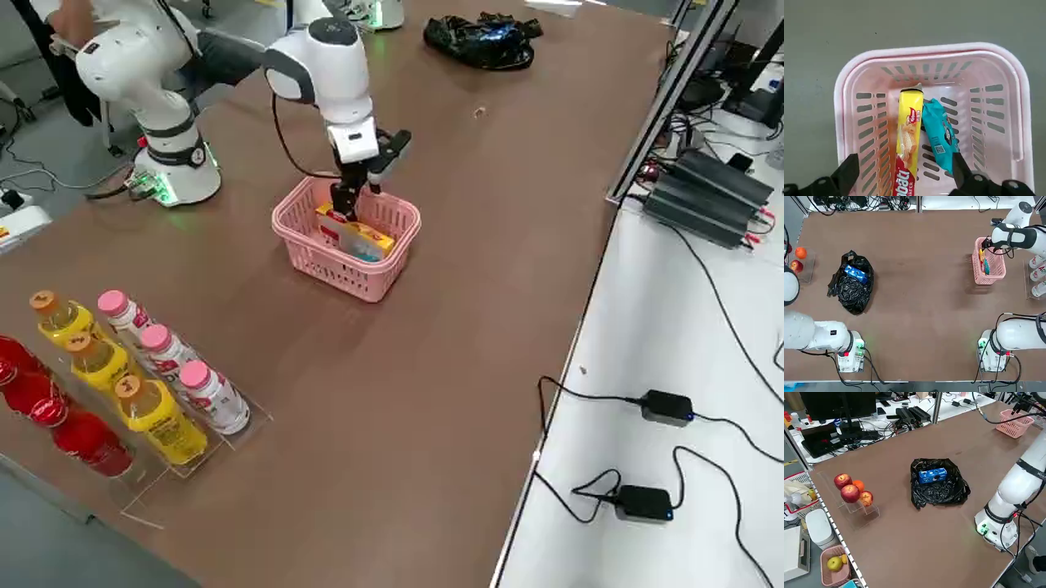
depth at the yellow snack seen at [907, 141]:
217mm
the slim teal snack seen at [942, 136] ahead of fingertips along the gripper's pointing direction:
105mm
horizontal and vertical fingertip correction for the pink basket seen at [928, 49]:
Right 22mm / up 103mm
remaining stroke from the jaw tips to the pink basket seen at [928, 49]:
15mm
TCP lateral offset to the slim teal snack seen at [942, 136]:
Right 52mm
